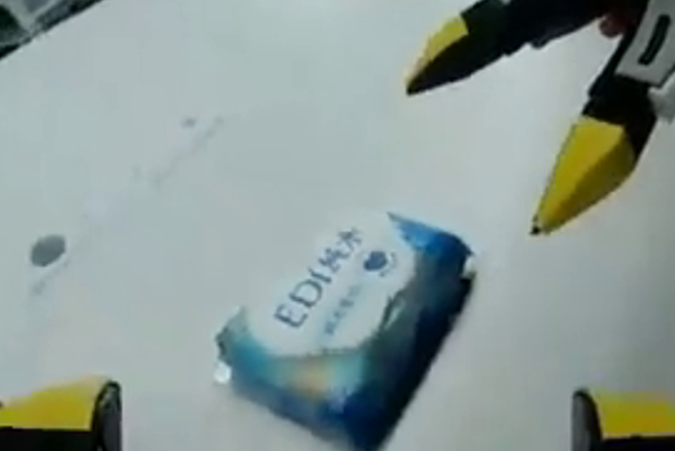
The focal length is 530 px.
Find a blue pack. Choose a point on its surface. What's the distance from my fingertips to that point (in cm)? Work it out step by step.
Where the fingertips would meet: at (323, 376), depth ~ 12.4 cm
Blue pack: at (337, 352), depth ~ 26.3 cm
Ahead = object depth - fingertip depth = 26.3 - 12.4 = 13.9 cm
Right of the fingertips ~ 0.4 cm
Down from the fingertips ~ 4.3 cm
Distance = sqrt(ahead**2 + right**2 + down**2) = sqrt(13.9**2 + 0.4**2 + 4.3**2) = 14.6 cm
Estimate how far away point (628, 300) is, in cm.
32.5
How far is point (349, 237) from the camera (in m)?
0.315
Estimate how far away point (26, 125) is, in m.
0.627
